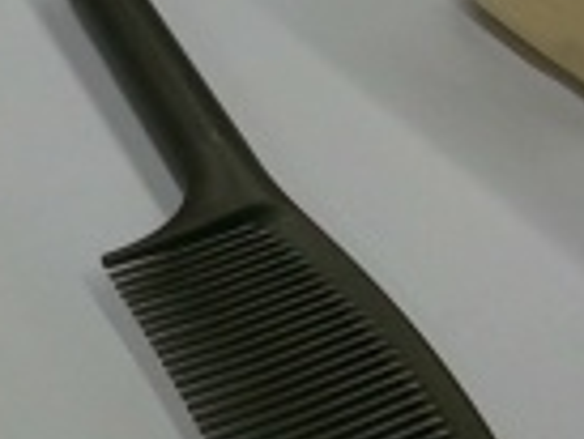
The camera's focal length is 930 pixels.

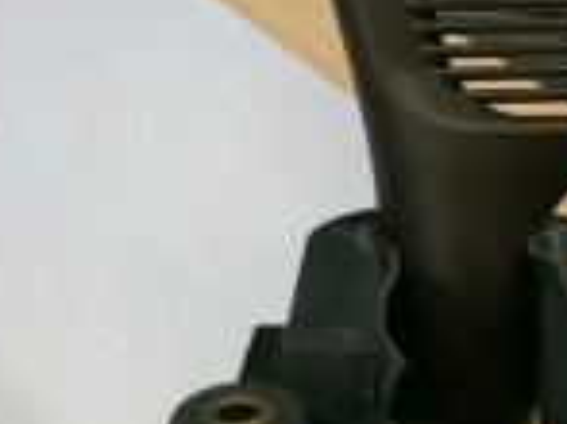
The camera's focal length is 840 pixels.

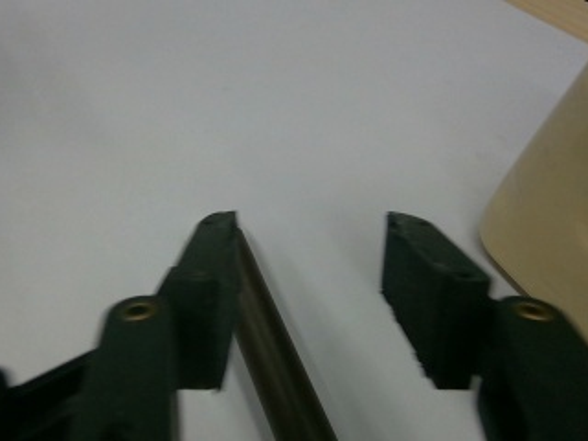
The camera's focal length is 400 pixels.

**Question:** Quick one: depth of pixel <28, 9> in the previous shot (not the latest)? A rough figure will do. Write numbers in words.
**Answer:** seventeen inches

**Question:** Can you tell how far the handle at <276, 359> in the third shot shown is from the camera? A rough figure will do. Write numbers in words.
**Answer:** five inches

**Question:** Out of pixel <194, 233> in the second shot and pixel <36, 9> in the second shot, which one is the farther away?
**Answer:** pixel <36, 9> in the second shot

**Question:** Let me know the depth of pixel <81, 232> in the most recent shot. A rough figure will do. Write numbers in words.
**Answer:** seven inches

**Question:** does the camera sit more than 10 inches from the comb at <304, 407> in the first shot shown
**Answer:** no

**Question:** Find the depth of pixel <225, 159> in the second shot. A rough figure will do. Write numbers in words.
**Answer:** fourteen inches

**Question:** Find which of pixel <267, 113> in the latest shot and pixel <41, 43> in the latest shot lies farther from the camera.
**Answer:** pixel <41, 43> in the latest shot

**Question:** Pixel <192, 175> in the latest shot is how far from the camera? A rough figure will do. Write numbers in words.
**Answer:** eight inches

